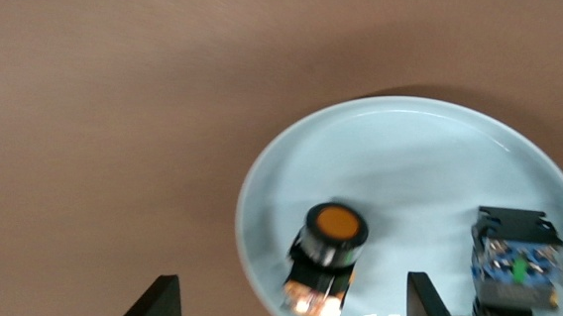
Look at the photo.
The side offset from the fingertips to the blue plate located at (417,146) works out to 6.0 centimetres to the right.
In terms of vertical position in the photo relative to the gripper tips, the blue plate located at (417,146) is further up.
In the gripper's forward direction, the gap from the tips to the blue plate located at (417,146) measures 3.7 centimetres.
